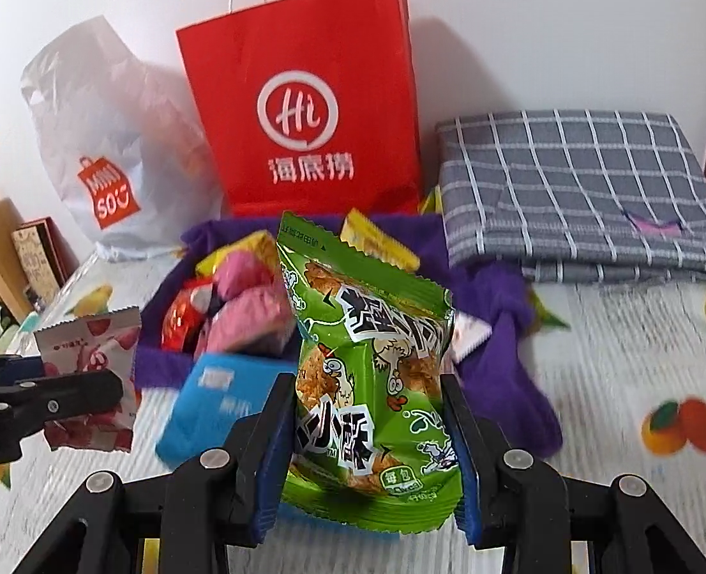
range to pixel <108, 52> ... 32.6 centimetres
pixel <496, 445> depth value ... 8.1 centimetres
distance camera to pixel <260, 85> ... 34.5 centimetres
spatial distance pixel <463, 376> to pixel <108, 52> ... 49.2 centimetres
point-to-point distance pixel <420, 311>–pixel <72, 83> ... 43.9 centimetres
farther-by pixel <228, 289> vs pixel <463, 376> ... 4.6 centimetres
farthest of pixel <72, 83> and pixel <420, 311> ... pixel <72, 83>
